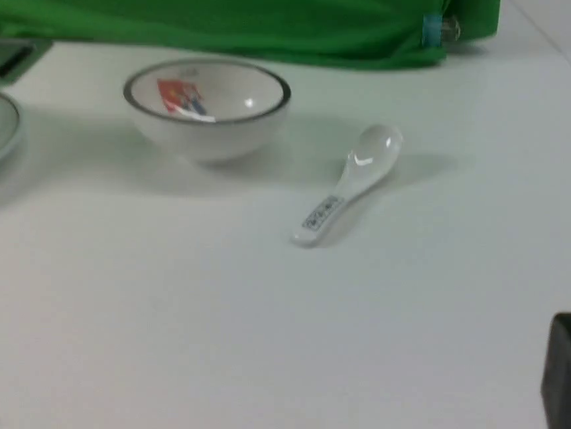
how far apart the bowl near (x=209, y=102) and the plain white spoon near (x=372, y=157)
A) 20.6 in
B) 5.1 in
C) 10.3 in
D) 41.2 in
B) 5.1 in
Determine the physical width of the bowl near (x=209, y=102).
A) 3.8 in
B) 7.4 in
A) 3.8 in
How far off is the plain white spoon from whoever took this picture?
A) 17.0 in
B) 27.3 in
A) 17.0 in
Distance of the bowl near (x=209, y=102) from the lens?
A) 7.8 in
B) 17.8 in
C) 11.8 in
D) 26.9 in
B) 17.8 in
